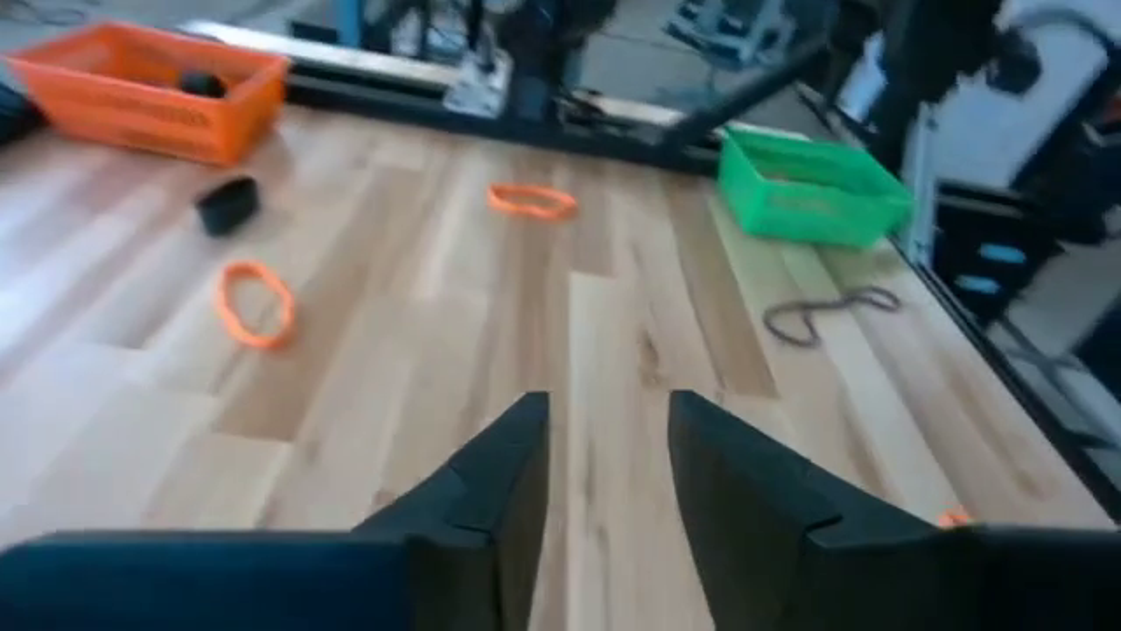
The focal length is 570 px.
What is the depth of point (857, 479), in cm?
31.0
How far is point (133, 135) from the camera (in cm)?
41.7
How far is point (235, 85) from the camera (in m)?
0.48
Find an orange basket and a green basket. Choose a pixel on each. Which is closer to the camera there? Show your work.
Orange basket: at (216, 125), depth ≈ 40.7 cm
Green basket: at (811, 191), depth ≈ 47.0 cm
Compare the depths: 40.7 < 47.0
Answer: orange basket
